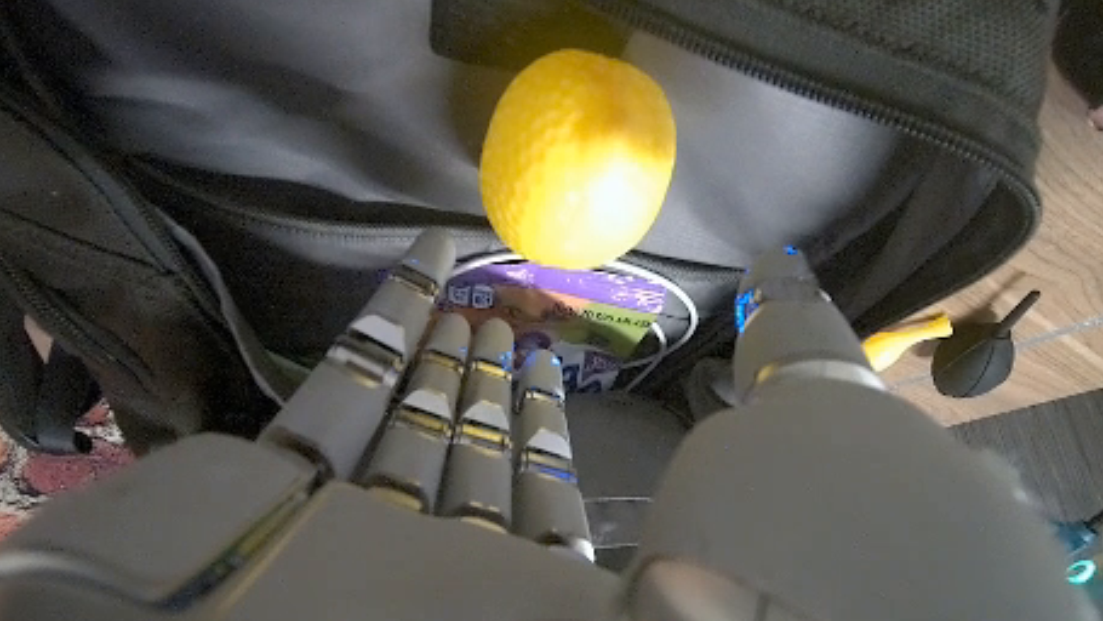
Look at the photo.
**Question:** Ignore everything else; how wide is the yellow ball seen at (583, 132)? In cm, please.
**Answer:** 5.4 centimeters

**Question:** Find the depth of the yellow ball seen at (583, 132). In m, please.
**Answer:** 0.142 meters

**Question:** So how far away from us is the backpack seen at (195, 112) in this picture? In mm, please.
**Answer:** 176 millimeters

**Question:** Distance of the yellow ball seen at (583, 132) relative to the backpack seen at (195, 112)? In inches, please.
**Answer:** 5.1 inches

